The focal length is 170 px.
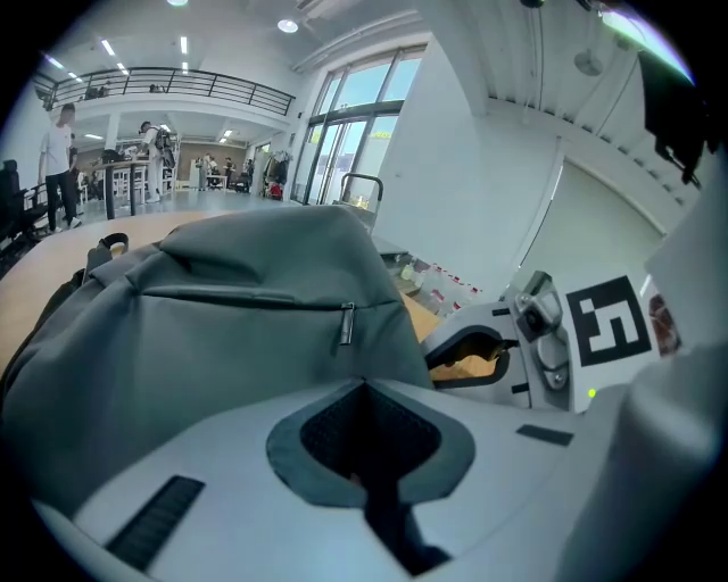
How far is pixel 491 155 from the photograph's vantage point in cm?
149.3

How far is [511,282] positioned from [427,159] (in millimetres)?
2048

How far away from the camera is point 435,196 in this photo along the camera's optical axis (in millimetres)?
2112

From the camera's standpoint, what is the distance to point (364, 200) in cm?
321.3

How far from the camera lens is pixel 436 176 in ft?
6.656

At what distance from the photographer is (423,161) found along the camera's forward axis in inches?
81.68

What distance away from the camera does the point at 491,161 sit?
1.522 metres

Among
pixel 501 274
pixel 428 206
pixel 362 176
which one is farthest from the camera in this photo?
pixel 428 206

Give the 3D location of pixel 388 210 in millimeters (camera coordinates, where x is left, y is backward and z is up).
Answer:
(-420, -2621, 1347)

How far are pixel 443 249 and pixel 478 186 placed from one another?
0.954 meters

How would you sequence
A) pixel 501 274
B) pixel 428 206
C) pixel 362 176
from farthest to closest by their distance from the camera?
pixel 428 206
pixel 501 274
pixel 362 176

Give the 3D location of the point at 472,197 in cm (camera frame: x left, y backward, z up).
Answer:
(-140.7, -180.6, 123.2)

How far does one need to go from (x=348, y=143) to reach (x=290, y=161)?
7.132 feet

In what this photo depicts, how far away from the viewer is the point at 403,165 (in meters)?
2.279

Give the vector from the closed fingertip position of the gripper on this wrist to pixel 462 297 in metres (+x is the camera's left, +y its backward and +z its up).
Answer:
(-1.284, -1.929, 0.001)

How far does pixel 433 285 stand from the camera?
220.7 centimetres

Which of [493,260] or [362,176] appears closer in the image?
[362,176]

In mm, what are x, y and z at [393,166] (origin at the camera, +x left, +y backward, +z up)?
(-491, -2387, 2059)

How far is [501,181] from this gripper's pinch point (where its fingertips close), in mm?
2616

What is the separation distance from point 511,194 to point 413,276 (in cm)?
163.5

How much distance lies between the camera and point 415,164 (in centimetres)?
215.8

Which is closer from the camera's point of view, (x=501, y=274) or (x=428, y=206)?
(x=501, y=274)

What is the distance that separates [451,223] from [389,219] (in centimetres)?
98.1

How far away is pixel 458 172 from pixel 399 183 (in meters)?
0.904
